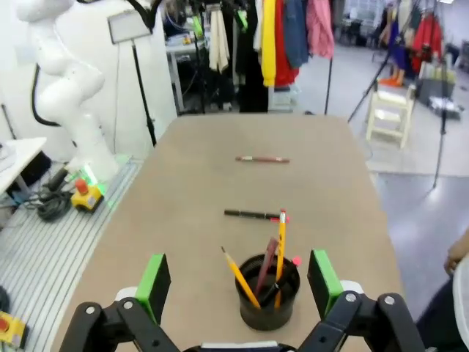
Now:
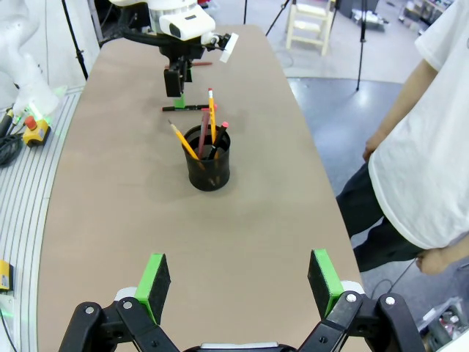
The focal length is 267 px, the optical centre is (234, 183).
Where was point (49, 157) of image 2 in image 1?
[96, 226]
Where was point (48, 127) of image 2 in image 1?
[101, 196]
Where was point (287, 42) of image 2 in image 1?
[367, 132]
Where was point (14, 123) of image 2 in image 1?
[66, 181]
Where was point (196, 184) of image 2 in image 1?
[247, 321]
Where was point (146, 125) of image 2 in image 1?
[201, 228]
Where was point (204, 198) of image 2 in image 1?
[254, 339]
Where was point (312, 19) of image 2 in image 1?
[392, 108]
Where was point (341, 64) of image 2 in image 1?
[419, 158]
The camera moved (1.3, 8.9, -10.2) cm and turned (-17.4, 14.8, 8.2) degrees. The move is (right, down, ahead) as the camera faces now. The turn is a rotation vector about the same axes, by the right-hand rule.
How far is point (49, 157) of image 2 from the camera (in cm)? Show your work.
Same point in image 1: (96, 226)
Lens distortion: too large to triangulate
Depth ≈ 71.3 cm
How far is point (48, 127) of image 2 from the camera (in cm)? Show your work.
Same point in image 1: (101, 196)
Lens distortion: too large to triangulate
Depth ≈ 76.2 cm
